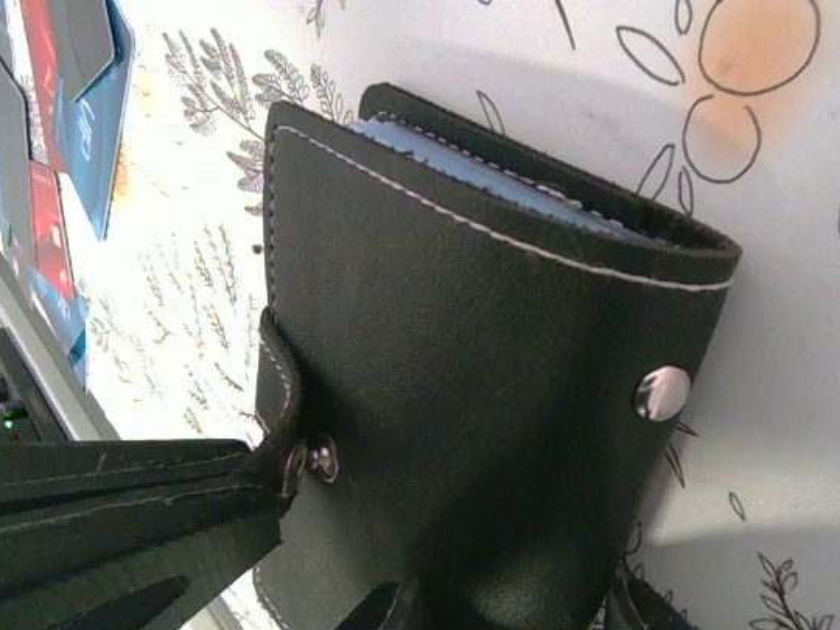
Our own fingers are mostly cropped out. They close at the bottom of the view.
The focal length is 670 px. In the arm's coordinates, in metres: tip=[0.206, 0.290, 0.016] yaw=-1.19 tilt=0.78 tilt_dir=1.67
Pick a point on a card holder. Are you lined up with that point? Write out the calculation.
Card holder: pixel (493, 327)
Spot straight below the gripper: (521, 616)
Error right in the image ≈ 0.006 m, ignoring height (the point only appears left of the landing spot because of the viewpoint)
Error up in the image ≈ 0.044 m
Image right, in the arm's axes = (cos(yaw), sin(yaw)) = (cos(-1.19), sin(-1.19)) = (0.372, -0.928)
Image up, in the arm's axes = (-sin(yaw), cos(yaw)) = (0.928, 0.372)
Move = error right × image right + error up × image up = 0.006 × (0.372, -0.928) + 0.044 × (0.928, 0.372) = (0.043, 0.011) m
Goal = tip + move = (0.206, 0.290) + (0.043, 0.011) = (0.249, 0.301) m
Length of the move = √(0.043² + 0.011²) = 0.044 m
Lined up (within 0.02 m)? 0.044 ≥ 0.02, so no
